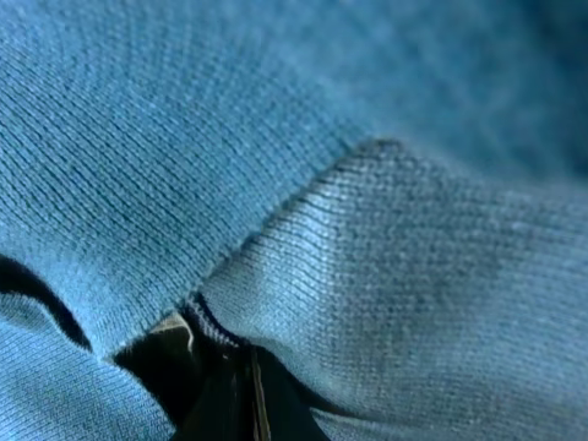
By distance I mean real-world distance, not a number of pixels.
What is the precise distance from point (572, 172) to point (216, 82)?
63 millimetres

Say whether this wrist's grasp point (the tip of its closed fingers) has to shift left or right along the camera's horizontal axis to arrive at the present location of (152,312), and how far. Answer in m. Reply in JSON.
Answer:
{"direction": "left", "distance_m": 0.023}

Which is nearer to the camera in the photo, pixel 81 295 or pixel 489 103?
pixel 489 103

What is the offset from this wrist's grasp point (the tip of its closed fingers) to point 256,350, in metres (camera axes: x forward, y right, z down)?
(-0.008, 0.001, -0.006)

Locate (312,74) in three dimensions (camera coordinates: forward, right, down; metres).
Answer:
(0.071, 0.003, -0.026)

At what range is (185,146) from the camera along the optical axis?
7.9 cm

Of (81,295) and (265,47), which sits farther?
(81,295)

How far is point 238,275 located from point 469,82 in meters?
0.058

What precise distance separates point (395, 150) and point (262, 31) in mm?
32

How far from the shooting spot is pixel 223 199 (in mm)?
81

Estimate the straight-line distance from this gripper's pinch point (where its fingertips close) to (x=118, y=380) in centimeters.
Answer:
3.8

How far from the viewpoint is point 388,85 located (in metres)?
0.069

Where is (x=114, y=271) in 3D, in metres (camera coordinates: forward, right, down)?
(0.088, -0.041, 0.012)

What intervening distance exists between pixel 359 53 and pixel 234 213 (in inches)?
1.49

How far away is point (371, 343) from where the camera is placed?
86 mm

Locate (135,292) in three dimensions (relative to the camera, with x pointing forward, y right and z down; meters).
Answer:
(0.088, -0.037, 0.017)

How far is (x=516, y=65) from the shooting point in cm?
6.5

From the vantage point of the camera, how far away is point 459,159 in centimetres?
7.2

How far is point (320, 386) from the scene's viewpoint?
0.092 meters

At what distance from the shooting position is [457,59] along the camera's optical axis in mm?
66

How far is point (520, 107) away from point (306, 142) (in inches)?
1.37

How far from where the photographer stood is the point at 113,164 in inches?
3.22

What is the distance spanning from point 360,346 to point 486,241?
33 millimetres
